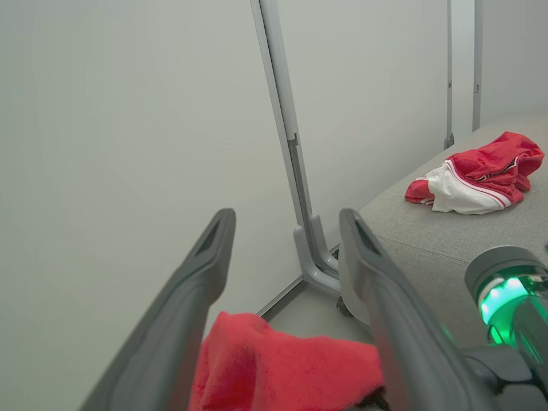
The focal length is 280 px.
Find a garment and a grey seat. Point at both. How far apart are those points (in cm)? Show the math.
Garment: at (476, 184), depth ≈ 47.2 cm
Grey seat: at (434, 241), depth ≈ 45.9 cm
Difference across the image ≈ 12.5 cm
Depth difference = 47.2 - 45.9 = 1.3 cm
Straight-line distance = sqrt(difference across the image^2 + depth difference^2) = sqrt(12.5^2 + 1.3^2) = 12.6 cm
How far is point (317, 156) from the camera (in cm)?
82.8
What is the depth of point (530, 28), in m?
1.035
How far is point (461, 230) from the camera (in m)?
0.450
